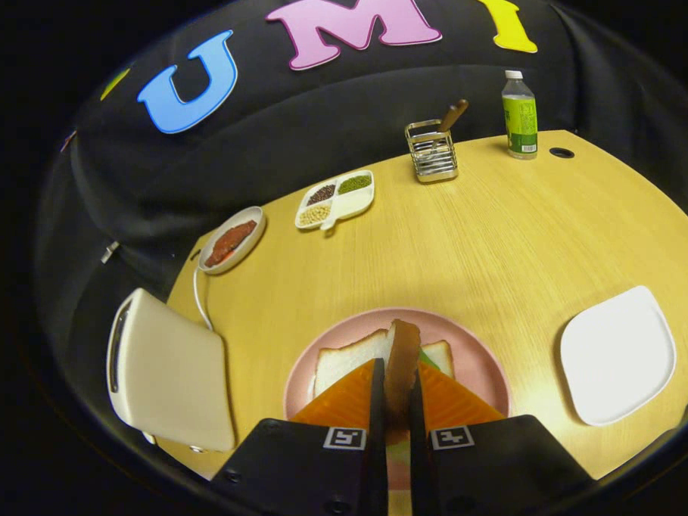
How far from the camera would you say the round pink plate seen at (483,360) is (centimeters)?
~16.3 cm

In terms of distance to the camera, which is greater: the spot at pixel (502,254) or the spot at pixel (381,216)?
the spot at pixel (381,216)

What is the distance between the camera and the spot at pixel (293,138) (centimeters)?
~52.6 cm

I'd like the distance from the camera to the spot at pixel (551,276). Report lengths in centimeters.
~19.4 cm

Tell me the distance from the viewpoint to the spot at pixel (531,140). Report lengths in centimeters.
~29.2 cm

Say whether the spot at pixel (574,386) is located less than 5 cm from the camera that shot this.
nope

